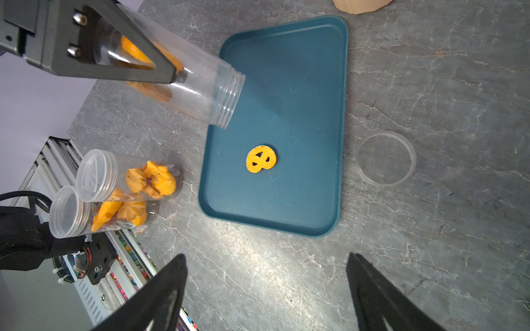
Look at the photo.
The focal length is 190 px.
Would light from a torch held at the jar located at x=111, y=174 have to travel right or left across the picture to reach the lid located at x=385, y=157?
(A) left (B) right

(B)

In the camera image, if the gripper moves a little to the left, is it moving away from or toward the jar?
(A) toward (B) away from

(A)

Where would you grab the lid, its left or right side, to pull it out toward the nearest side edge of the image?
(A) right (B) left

(A)

